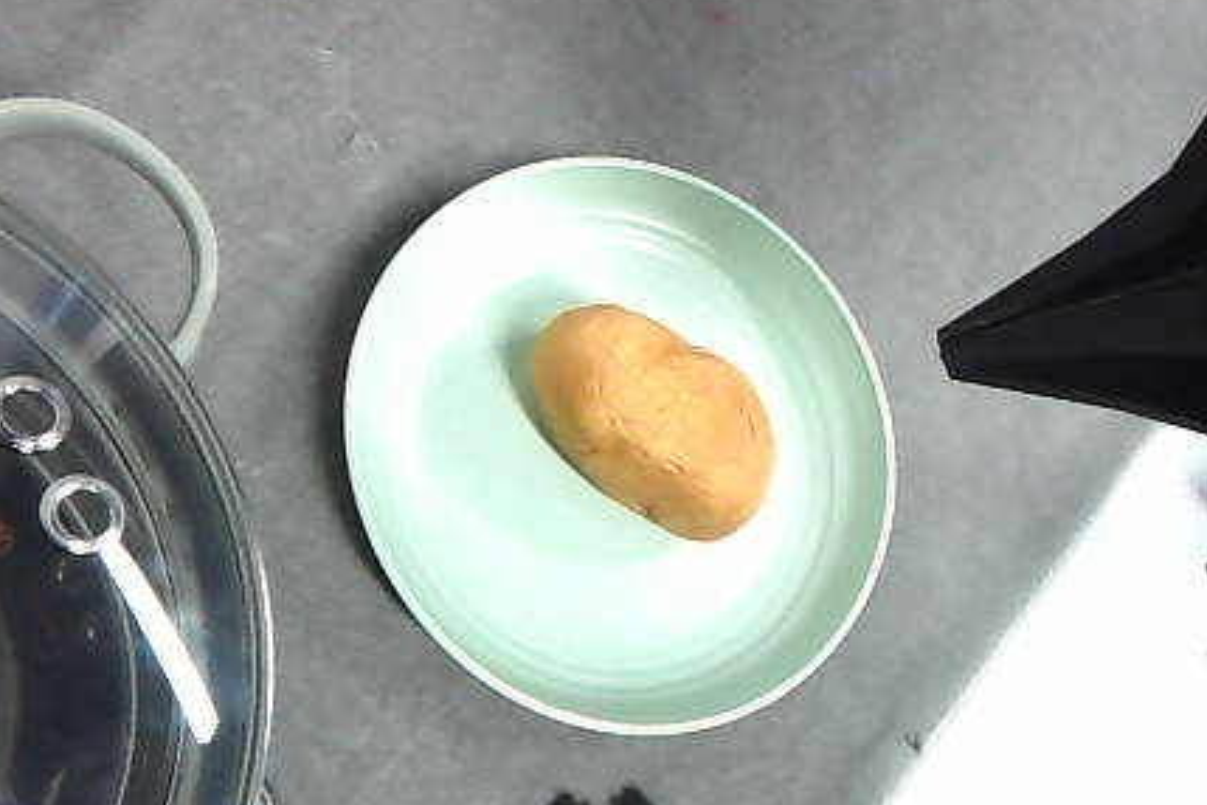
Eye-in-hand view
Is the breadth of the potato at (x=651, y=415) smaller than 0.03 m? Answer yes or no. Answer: No
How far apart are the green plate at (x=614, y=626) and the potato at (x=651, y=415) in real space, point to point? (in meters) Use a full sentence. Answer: Going straight from the green plate at (x=614, y=626) to the potato at (x=651, y=415) covers 0.077 m.
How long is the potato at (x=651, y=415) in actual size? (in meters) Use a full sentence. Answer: The estimated length of the potato at (x=651, y=415) is 0.093 m.
